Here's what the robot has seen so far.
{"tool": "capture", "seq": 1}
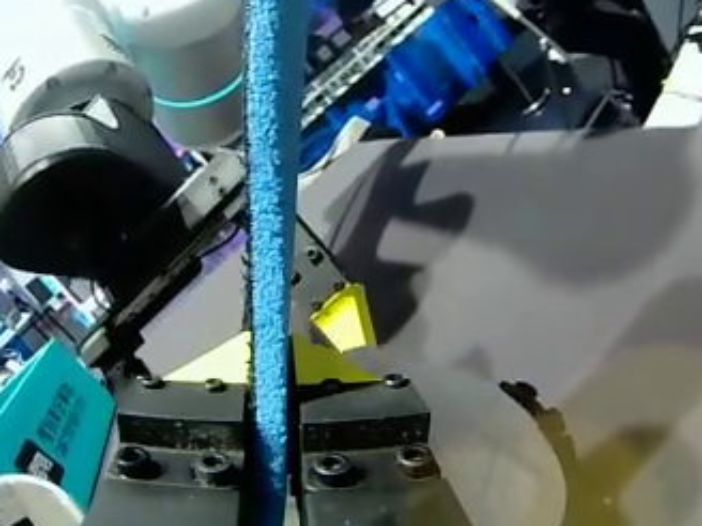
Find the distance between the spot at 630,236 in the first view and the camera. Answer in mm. 234 millimeters.
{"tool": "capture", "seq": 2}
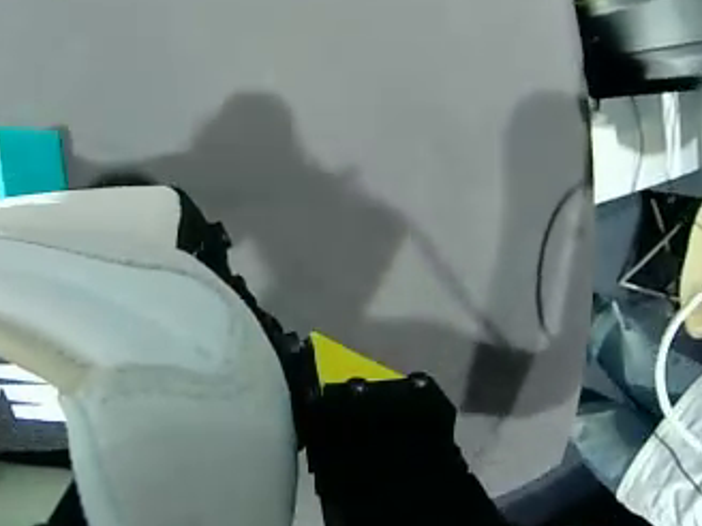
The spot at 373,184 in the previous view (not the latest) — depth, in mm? 630 millimeters.
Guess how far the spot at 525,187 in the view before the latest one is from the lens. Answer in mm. 355 millimeters.
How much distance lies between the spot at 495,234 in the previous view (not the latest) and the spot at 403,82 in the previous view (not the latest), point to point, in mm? 2267 millimeters.
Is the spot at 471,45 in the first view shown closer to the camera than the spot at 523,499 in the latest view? No.
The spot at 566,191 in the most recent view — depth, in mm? 530 millimeters.
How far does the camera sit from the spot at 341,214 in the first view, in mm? 627 millimeters.
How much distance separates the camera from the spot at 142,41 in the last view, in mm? 346 millimeters.
